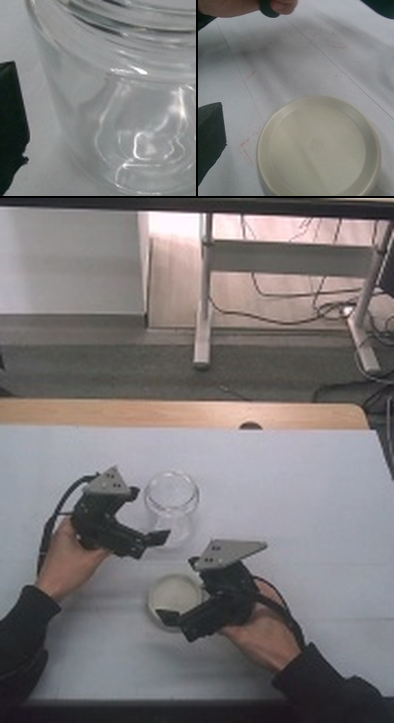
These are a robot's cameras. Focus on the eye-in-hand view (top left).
- How far does the point at (48, 165) lie from the point of view of this shot? Answer in a sentence.
- From the lens, the point at (48, 165) is about 16.8cm away.
- Estimate how far from the lens the point at (5, 95) is. Answer in a sentence.
- The image puts the point at (5, 95) at a depth of 8.4cm.
- Along the viewing direction, how far away is the point at (34, 150)? Answer in a sentence.
- Seen from the camera, the point at (34, 150) lies at a depth of 17.3cm.
- please estimate depth for the point at (34, 174)
Answer in a sentence.
- The camera sees the point at (34, 174) at a depth of 16.6cm.
- What's the depth of the point at (100, 187) in this frame? Answer in a sentence.
- The point at (100, 187) lies at roughly 15.9cm from the camera.
- Please verify whether the lens is less than 10cm from the point at (158, 158). (Y/N)
- N
- Need depth of the point at (168, 133) from the camera. Answer in a sentence.
- The distance from the camera to the point at (168, 133) is 17.3cm.
